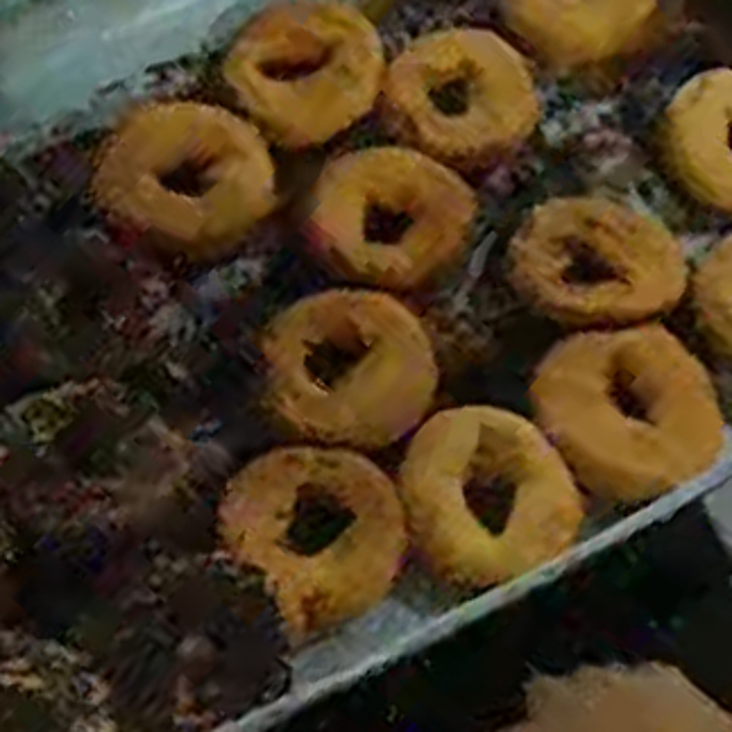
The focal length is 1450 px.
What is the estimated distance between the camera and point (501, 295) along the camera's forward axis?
0.725m

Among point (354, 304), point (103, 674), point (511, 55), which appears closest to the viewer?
point (103, 674)

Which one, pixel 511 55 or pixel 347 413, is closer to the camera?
pixel 347 413

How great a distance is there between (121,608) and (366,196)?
0.245 m

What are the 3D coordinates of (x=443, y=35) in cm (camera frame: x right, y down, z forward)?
(4.3, -18.4, 79.7)

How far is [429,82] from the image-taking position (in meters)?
0.789

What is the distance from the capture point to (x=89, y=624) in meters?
0.656

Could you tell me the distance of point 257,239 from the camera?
0.748 meters

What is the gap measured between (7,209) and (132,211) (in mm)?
65

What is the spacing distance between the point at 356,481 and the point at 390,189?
0.531ft

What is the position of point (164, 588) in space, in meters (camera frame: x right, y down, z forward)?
(-0.091, 0.100, 0.664)

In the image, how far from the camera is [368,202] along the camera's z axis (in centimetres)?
75.3

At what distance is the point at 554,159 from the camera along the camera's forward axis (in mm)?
781

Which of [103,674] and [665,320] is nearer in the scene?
[103,674]

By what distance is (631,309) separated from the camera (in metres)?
0.728

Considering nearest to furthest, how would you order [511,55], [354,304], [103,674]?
[103,674]
[354,304]
[511,55]

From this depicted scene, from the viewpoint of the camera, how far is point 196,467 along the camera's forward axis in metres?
0.691

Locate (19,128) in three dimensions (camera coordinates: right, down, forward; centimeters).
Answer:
(-18.8, -12.9, 77.8)

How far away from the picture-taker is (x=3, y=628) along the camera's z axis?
650 millimetres

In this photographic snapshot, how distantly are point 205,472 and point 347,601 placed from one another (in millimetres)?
91

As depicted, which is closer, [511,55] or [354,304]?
[354,304]

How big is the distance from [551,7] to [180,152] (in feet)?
0.744

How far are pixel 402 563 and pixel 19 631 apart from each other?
174 mm
